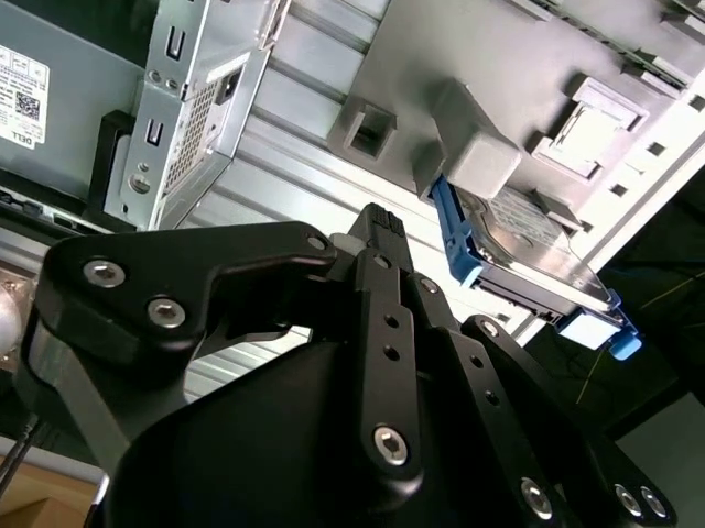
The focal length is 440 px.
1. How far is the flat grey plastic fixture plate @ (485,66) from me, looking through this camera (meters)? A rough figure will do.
0.31
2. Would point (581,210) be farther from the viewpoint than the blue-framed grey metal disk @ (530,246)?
Yes.
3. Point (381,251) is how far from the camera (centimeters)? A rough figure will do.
14
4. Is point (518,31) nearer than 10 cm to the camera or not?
No.
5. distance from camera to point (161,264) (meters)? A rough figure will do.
0.08
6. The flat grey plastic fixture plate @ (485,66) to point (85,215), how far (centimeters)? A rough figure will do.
28
